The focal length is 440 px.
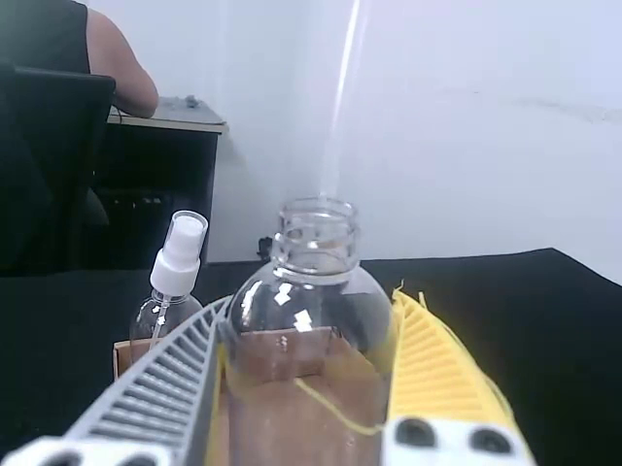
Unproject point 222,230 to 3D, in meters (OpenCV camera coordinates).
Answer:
(-0.318, 0.012, 1.801)

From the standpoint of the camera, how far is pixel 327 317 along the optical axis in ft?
0.341

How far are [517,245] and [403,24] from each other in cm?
59.9

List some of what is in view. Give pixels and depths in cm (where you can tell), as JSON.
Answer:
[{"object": "box", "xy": [124, 354]}, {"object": "clear bottle", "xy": [312, 301]}, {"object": "capped bottle", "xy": [174, 286], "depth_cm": 22.8}]

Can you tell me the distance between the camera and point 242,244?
1.822 meters

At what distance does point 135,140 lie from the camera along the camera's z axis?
4.990 ft

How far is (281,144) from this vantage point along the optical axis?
1.674 m

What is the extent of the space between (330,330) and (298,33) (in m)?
1.605

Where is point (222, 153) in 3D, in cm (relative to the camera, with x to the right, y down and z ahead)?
(-30.1, -28.6, 171.0)

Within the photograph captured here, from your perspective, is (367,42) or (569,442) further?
(367,42)

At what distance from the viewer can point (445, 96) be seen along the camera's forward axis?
0.934 metres

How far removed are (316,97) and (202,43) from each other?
491 millimetres

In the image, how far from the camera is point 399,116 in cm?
107.3

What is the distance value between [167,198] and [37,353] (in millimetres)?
1330

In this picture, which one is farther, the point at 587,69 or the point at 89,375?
the point at 587,69

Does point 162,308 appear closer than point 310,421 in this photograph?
No

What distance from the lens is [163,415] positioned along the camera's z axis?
3.33 inches

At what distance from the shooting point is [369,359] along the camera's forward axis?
0.345ft
